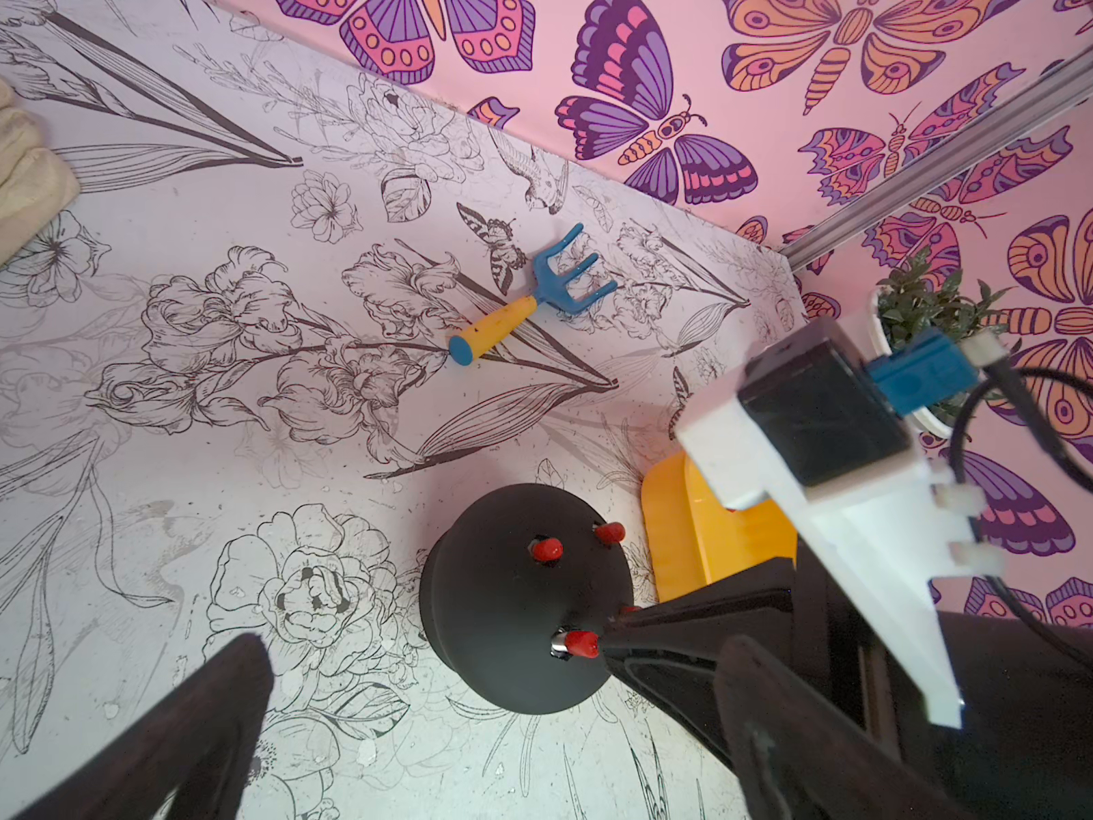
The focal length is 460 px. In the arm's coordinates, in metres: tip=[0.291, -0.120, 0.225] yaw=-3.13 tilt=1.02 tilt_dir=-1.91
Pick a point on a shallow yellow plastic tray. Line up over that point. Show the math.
Shallow yellow plastic tray: at (693, 531)
Spot straight below the gripper: (313, 651)
Gap right in the picture ≈ 0.257 m
Gap up in the picture ≈ 0.076 m
Picture right, in the arm's axes = (cos(yaw), sin(yaw)) = (cos(-3.13), sin(-3.13)) = (-1.000, -0.012)
Picture up, in the arm's axes = (-sin(yaw), cos(yaw)) = (0.012, -1.000)
Move = gap right × picture right + gap up × picture up = 0.257 × (-1.000, -0.012) + 0.076 × (0.012, -1.000) = (-0.256, -0.079) m
New position = tip + move = (0.291, -0.120) + (-0.256, -0.079) = (0.035, -0.199) m
Distance to move = √((-0.256)² + (-0.079)²) = 0.268 m
Lined up before the move (within 0.02 m)? 0.268 ≥ 0.02, so no
